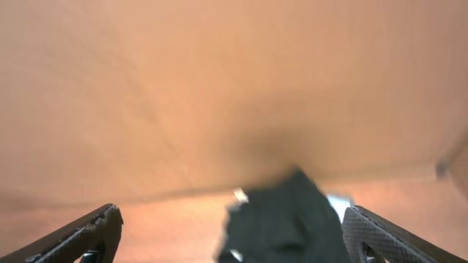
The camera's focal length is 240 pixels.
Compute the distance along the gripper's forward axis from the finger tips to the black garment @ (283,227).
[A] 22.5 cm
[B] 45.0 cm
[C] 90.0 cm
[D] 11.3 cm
A
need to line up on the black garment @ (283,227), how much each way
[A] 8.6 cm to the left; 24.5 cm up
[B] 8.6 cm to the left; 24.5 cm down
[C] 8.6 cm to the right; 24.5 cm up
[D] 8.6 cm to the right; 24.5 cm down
D
